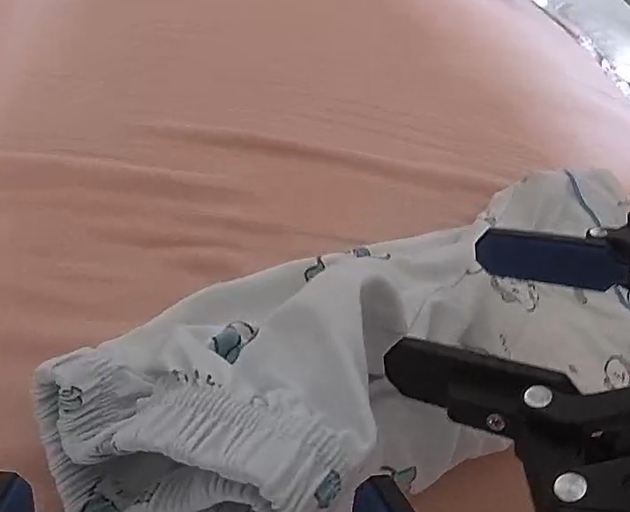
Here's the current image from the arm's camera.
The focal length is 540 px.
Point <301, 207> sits 0.25m from the camera.
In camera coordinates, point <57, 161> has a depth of 0.22m.
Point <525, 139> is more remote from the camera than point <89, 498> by 0.30m.
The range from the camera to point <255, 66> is 0.33m.
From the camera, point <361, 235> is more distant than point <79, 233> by 0.06m.
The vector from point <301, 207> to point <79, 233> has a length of 0.10m.
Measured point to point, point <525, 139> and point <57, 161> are 0.35m apart.
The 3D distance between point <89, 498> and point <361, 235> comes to 0.17m.
